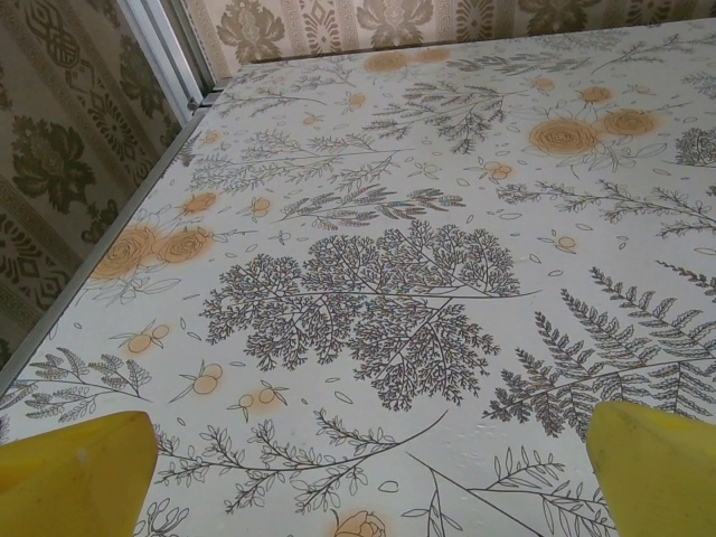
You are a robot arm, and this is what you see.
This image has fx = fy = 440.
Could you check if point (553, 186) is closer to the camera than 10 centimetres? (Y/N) N
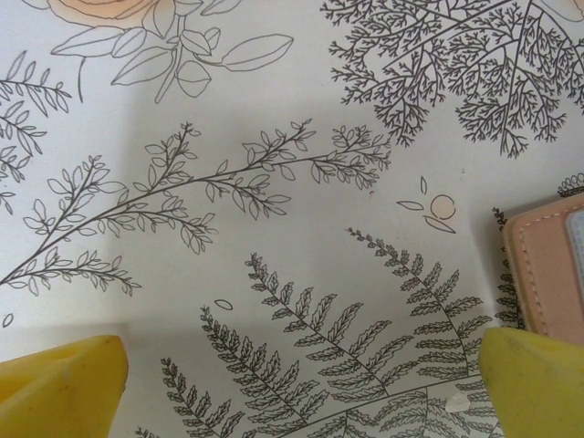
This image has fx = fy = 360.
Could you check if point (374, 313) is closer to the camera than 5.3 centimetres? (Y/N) N
